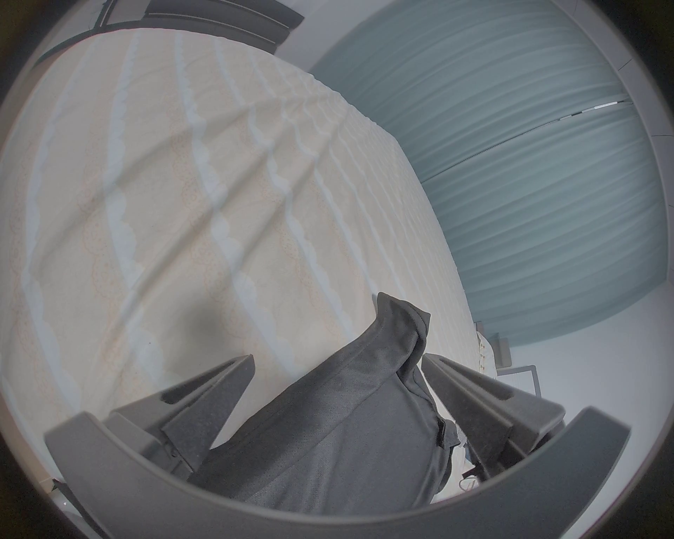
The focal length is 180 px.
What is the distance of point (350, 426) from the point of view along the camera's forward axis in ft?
0.462

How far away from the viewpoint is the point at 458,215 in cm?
118.2

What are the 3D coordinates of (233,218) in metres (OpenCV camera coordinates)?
(-0.079, -0.039, 0.126)

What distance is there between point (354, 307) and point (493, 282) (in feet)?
5.202

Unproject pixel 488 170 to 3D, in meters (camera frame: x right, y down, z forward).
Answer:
(1.065, -0.691, 0.941)

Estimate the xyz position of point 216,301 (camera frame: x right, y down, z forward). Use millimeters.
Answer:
(-78, 21, 103)

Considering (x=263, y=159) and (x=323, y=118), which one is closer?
(x=263, y=159)

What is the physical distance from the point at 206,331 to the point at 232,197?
0.102 metres

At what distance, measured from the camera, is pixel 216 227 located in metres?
0.115

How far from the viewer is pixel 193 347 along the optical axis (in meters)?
0.085

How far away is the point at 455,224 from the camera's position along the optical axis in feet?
4.009

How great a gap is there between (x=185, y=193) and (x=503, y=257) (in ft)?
5.559

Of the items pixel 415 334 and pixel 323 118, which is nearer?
pixel 415 334

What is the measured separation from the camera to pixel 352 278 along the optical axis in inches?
8.47

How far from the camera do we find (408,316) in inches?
7.86

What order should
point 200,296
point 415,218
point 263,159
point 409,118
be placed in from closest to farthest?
point 200,296 → point 263,159 → point 415,218 → point 409,118

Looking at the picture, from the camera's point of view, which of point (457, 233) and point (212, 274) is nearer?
point (212, 274)

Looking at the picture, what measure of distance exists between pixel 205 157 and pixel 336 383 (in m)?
0.225

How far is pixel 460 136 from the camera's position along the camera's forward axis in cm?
95.3

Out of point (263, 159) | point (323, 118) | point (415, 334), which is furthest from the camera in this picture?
point (323, 118)

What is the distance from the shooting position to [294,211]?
177 millimetres

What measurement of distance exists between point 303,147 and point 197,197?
167mm

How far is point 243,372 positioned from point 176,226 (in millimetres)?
100
